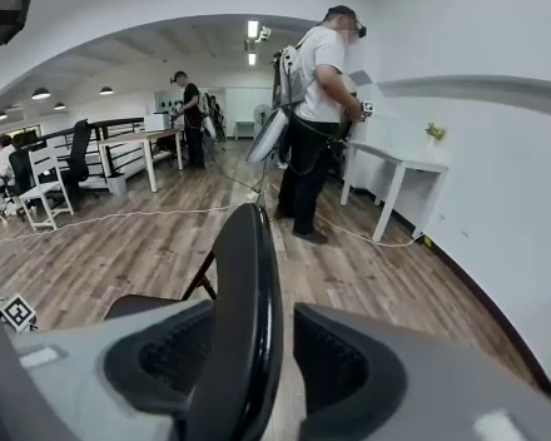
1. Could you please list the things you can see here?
I can see people, tables, chairs, a small plant, cables, ceiling lights and a black-and-white marker.
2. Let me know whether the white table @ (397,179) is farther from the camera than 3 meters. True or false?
false
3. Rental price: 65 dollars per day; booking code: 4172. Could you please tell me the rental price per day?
65 dollars per day.
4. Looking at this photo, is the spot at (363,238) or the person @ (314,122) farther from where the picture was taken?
the spot at (363,238)
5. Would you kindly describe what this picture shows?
A wide-angle view of a bright room with a wood-look floor, where people wearing backpack-like gear stand at tables, with a dark chair and the gripper in the foreground.
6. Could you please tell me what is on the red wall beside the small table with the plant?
That wall is white, not red.
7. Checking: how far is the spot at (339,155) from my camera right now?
approximately 2.74 meters
